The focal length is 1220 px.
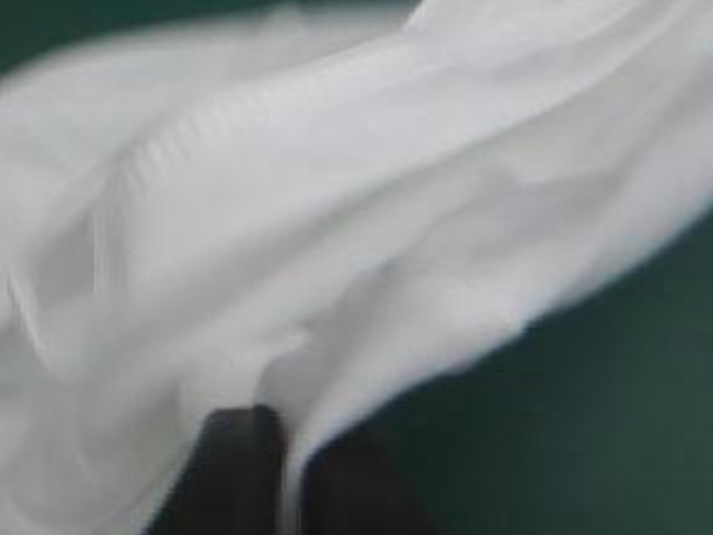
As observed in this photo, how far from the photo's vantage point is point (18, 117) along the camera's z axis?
0.251m

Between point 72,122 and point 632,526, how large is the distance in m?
0.139

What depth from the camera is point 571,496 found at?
251mm

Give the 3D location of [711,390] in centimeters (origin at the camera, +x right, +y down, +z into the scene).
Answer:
(7.0, 2.4, 25.2)

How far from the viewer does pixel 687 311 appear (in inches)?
9.99

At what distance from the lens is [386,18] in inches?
10.34

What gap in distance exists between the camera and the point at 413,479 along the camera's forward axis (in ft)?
0.827

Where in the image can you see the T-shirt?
(294, 235)

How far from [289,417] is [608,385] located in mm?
147

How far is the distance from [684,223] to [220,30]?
10.6 cm

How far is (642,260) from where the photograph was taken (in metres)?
0.249

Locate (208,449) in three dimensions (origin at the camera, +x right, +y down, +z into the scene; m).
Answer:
(-0.013, 0.016, 0.108)

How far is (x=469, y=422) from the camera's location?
0.830ft

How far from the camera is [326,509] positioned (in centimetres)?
10.0
